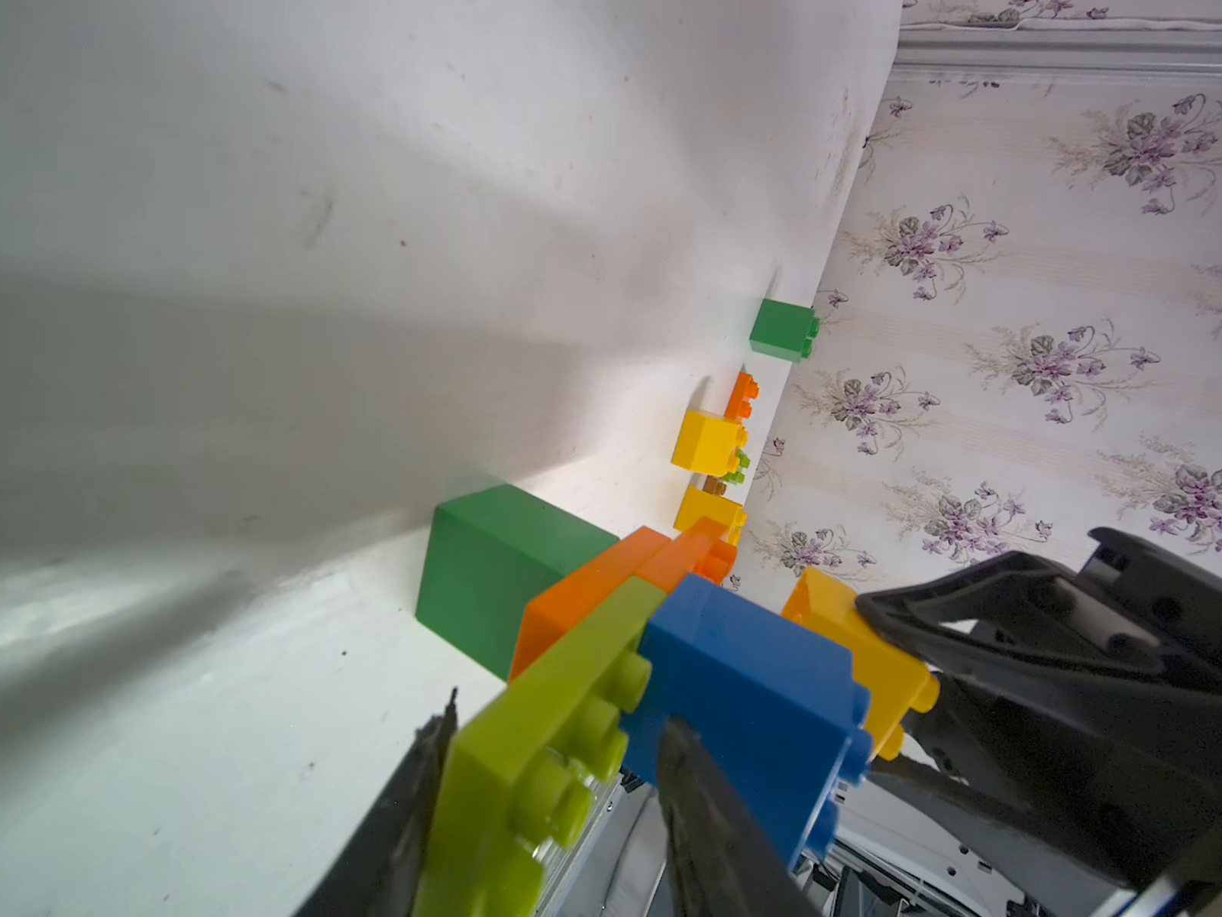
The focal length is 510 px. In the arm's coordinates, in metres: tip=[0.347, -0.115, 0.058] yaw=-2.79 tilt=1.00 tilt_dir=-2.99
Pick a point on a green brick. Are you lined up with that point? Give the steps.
Green brick: pixel (496, 573)
Where the gripper would land if lowered straight down: (370, 606)
Offset right in the picture ≈ 0.023 m
Offset up in the picture ≈ 0.001 m
Picture right, in the arm's axes = (cos(yaw), sin(yaw)) = (cos(-2.79), sin(-2.79)) = (-0.939, -0.344)
Picture up, in the arm's axes = (-sin(yaw), cos(yaw)) = (0.344, -0.939)
Move = offset right * picture right + offset up * picture up = 0.023 * (-0.939, -0.344) + 0.001 * (0.344, -0.939) = (-0.021, -0.009) m
Goal = tip + move = (0.347, -0.115) + (-0.021, -0.009) = (0.326, -0.124) m
Distance to move = sqrt((-0.021)^2 + (-0.009)^2) = 0.023 m
Lined up (within 0.02 m)? 0.023 >= 0.02, so no
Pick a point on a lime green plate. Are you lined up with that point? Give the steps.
Lime green plate: pixel (552, 737)
Where the gripper would land if lowered straight down: (370, 606)
Offset right in the picture ≈ -0.010 m, after correcting for the viewing angle (in raw pixels, the point is right of the landing spot)
Offset up in the picture ≈ 0.027 m, after correcting for the viewing angle (in raw pixels, the point is below the landing spot)
Picture right, in the arm's axes = (cos(yaw), sin(yaw)) = (cos(-2.79), sin(-2.79)) = (-0.939, -0.344)
Picture up, in the arm's axes = (-sin(yaw), cos(yaw)) = (0.344, -0.939)
Move = offset right * picture right + offset up * picture up = -0.010 * (-0.939, -0.344) + 0.027 * (0.344, -0.939) = (0.019, -0.022) m
Goal = tip + move = (0.347, -0.115) + (0.019, -0.022) = (0.366, -0.137) m
Distance to move = sqrt(0.019^2 + (-0.022)^2) = 0.029 m
Lined up (within 0.02 m)? 0.029 >= 0.02, so no
